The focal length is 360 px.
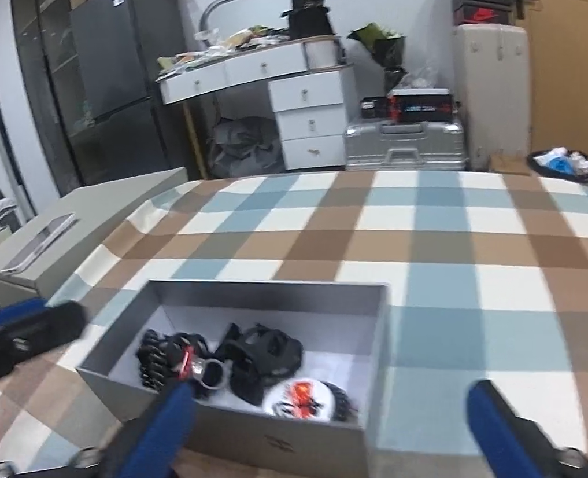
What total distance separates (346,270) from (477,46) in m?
1.360

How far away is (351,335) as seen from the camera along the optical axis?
0.228 metres

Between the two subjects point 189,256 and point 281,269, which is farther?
point 189,256

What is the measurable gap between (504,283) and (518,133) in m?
1.372

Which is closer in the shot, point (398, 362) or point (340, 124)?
point (398, 362)

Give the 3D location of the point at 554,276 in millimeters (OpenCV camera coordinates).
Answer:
(234, 27, 258)

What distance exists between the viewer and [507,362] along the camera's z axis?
7.83 inches

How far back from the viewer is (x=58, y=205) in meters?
0.717

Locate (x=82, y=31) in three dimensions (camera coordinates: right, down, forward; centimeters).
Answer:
(-129.9, -128.6, 161.0)

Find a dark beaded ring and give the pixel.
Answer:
(341, 402)

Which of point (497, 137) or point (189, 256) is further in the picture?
point (497, 137)

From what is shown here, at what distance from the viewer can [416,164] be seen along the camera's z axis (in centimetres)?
131.5

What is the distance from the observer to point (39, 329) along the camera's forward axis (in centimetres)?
12.1

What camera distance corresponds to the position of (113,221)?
1.646 ft

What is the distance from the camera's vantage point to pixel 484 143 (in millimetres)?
1347

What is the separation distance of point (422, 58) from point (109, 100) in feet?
5.882

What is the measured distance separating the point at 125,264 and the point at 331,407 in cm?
37.2

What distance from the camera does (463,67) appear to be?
50.31 inches
